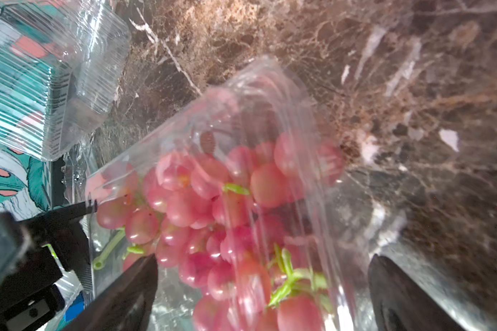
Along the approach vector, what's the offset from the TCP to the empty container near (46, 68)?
5.9 inches in the pointing direction.

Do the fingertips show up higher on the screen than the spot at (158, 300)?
Yes.

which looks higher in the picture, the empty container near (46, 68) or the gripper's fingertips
In the picture, the empty container near (46, 68) appears higher than the gripper's fingertips.

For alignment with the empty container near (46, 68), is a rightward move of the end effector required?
no

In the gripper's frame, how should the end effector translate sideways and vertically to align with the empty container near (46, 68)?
Shift 7.5 inches left and 1.5 inches up.

